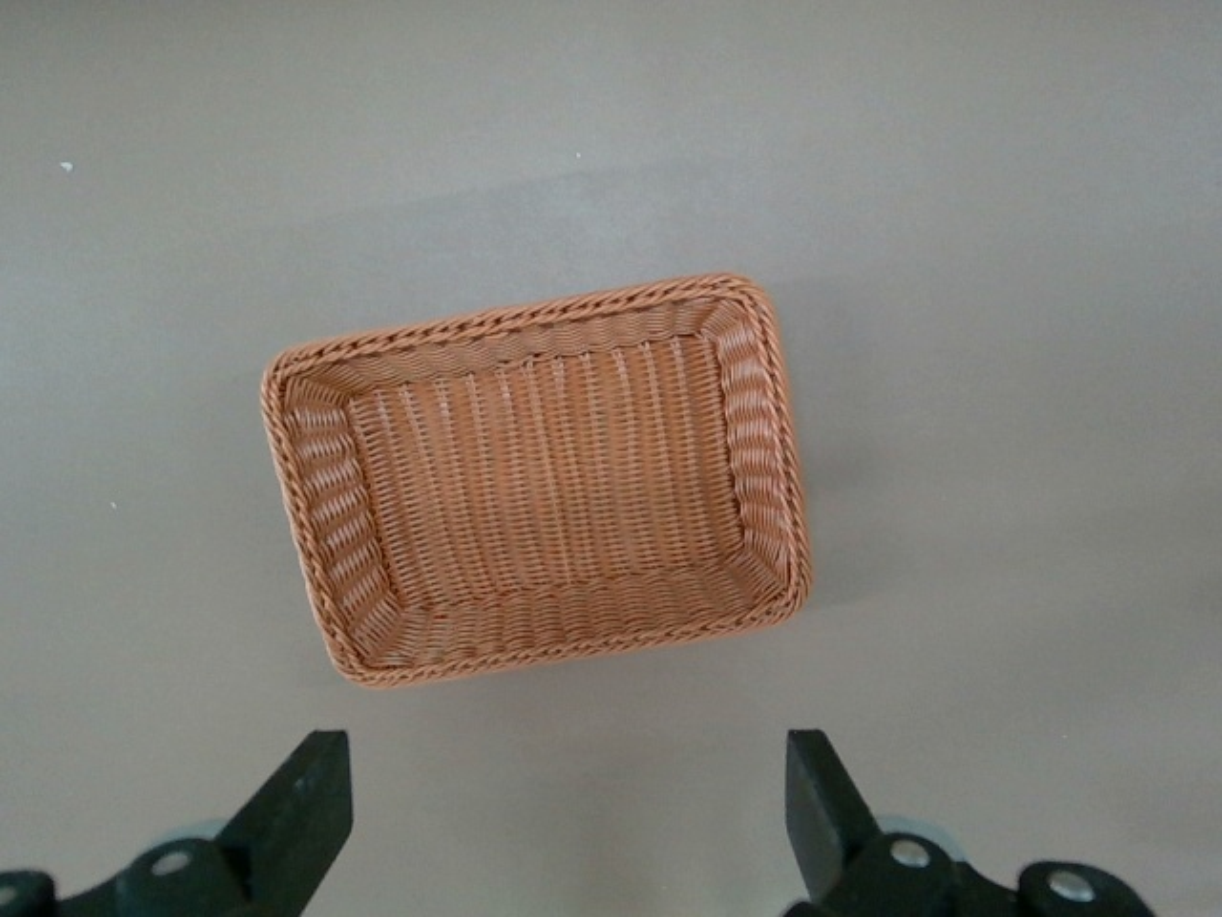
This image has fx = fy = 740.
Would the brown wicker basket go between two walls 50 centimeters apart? yep
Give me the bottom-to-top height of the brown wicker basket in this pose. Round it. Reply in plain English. It's 6 centimeters tall.
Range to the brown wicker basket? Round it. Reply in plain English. Roughly 55 centimeters from the viewpoint.
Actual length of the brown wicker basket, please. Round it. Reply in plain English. Probably 34 centimeters.
